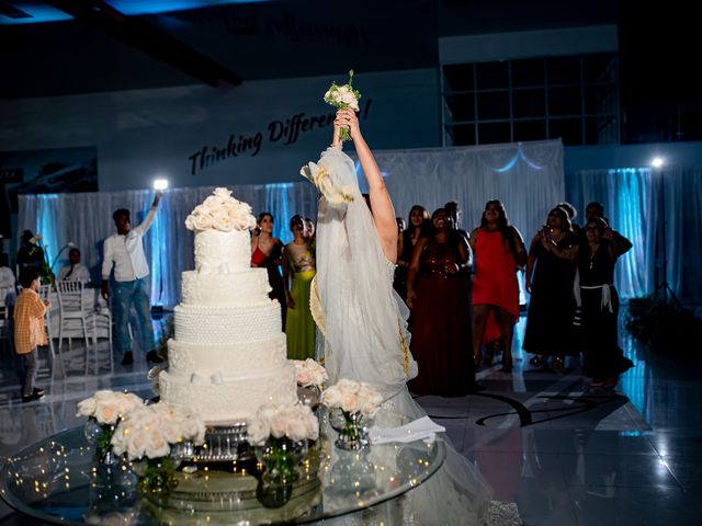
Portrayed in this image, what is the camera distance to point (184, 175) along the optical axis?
17203 mm

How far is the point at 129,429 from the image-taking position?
99.4 inches

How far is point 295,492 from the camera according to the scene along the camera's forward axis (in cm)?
254

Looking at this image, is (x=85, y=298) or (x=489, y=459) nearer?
(x=489, y=459)

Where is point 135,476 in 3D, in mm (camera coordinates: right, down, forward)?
(-819, 810, 2771)

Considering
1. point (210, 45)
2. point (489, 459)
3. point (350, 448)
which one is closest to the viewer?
point (350, 448)

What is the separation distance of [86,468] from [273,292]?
564cm

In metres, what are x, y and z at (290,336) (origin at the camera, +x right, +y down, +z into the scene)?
(-0.65, 0.79, 7.81)

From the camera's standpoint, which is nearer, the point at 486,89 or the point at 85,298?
the point at 85,298

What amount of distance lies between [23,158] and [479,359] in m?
13.9

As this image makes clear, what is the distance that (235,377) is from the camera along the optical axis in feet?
9.68

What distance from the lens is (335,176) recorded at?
11.8 ft

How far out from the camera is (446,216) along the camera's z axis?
6.91m

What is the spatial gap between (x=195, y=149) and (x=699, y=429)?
45.3 ft

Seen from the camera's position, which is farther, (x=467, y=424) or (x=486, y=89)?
(x=486, y=89)

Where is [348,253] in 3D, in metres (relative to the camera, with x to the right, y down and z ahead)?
(-0.01, -0.05, 3.81)

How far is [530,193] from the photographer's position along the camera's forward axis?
39.8 ft

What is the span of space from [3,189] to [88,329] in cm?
887

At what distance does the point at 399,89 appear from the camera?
53.3 ft

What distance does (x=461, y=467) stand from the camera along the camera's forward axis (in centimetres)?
387

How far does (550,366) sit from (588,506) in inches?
168

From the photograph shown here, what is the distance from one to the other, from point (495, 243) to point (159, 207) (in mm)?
9157

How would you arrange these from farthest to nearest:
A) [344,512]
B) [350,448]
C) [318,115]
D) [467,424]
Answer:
[318,115] → [467,424] → [350,448] → [344,512]
